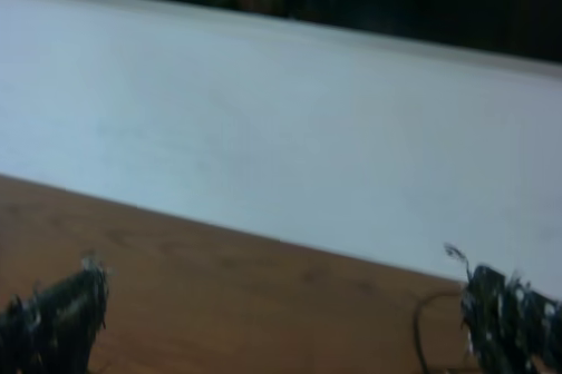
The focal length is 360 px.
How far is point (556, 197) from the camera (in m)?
0.571
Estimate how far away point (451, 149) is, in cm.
57.4
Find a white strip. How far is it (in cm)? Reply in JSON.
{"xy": [372, 147], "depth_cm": 59.5}
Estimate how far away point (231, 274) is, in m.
0.557
